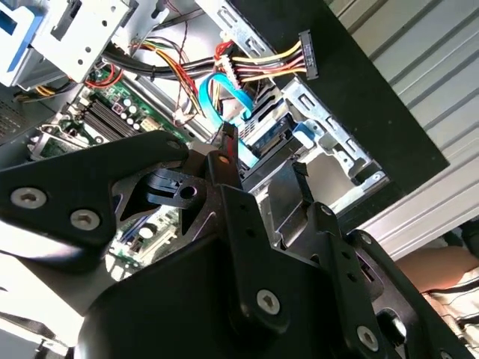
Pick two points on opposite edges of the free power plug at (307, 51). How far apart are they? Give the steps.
Actual size: about 2.4 cm
Edge pixels: (304, 30), (313, 78)
Apparent size = sqrt((313 - 304)^2 + (78 - 30)^2) = 49 px
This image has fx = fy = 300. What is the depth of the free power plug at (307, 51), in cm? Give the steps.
Depth = focal length * actual size / apparent size = 300 * 2.4 / 49 = 14.7 cm
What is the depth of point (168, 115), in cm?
36.1
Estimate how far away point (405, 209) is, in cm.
43.0
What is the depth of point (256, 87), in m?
0.317
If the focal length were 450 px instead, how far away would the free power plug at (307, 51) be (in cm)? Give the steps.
Depth = focal length * actual size / apparent size = 450 * 2.4 / 49 = 22.0 cm
